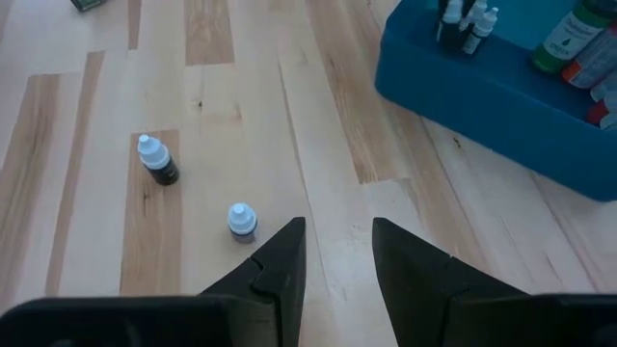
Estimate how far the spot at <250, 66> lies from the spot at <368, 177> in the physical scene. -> 6.2 inches
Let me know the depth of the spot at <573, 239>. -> 9.8 inches
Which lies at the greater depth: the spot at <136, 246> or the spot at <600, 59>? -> The spot at <600, 59>
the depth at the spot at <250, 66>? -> 12.0 inches
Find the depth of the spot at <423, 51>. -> 9.5 inches
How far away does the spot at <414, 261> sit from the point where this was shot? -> 2.9 inches
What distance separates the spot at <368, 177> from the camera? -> 10.2 inches
